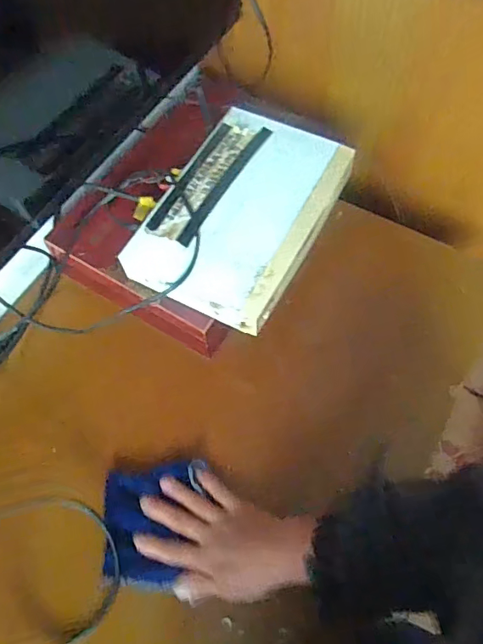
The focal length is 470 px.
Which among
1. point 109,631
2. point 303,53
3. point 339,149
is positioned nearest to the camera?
point 109,631

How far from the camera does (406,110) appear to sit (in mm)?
599

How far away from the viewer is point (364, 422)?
1.739ft

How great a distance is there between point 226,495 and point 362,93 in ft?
1.706

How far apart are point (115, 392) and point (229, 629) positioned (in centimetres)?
28.1

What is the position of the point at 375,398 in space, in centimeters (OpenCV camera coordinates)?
(15.7, 9.1, 55.0)

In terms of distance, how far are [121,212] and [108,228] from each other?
0.088ft

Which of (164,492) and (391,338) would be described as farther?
(391,338)

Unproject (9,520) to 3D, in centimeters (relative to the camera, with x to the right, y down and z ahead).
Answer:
(-24.0, 20.5, 47.6)

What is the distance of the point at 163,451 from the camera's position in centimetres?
53.6

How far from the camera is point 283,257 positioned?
0.508 m

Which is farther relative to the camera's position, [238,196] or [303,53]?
[303,53]

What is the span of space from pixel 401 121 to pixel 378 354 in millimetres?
293

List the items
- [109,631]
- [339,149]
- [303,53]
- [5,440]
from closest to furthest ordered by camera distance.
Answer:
1. [109,631]
2. [5,440]
3. [339,149]
4. [303,53]

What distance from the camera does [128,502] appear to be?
1.617ft

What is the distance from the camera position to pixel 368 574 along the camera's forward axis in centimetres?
33.5

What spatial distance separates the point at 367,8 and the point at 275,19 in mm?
127

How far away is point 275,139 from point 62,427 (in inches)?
16.33

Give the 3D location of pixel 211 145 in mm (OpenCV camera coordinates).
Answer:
(-36, -209, 582)

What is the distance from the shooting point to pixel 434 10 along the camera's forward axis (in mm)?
516

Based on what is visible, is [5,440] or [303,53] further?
[303,53]

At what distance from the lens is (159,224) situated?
1.731ft

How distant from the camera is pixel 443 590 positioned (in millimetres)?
273
